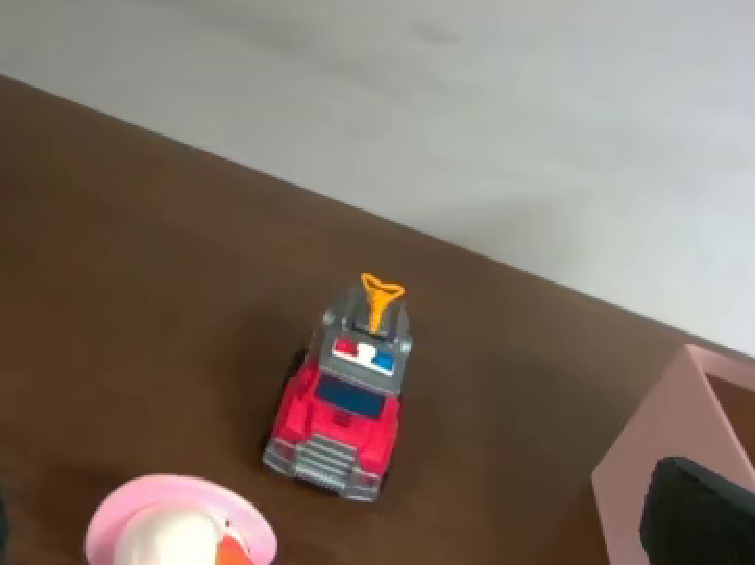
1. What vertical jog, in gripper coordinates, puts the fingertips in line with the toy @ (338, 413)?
down by 13.0 cm
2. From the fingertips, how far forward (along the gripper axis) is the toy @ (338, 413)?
17.8 cm
